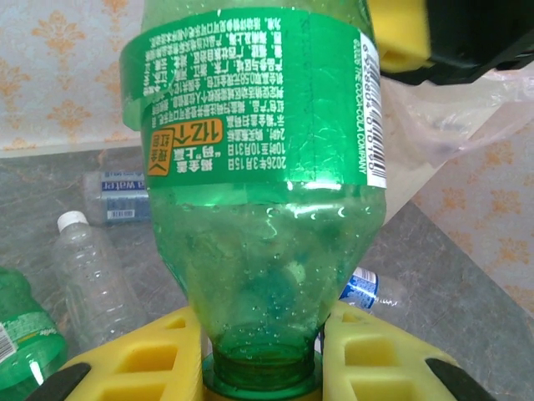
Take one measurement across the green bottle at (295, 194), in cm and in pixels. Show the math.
Real span ≈ 5.2 cm
Endpoints: (150, 203), (384, 189)
Span in the image = √((384 - 150)² + (203 - 189)²) = 234 px
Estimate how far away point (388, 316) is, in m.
0.43
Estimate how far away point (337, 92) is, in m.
0.06
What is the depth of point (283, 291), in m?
0.07
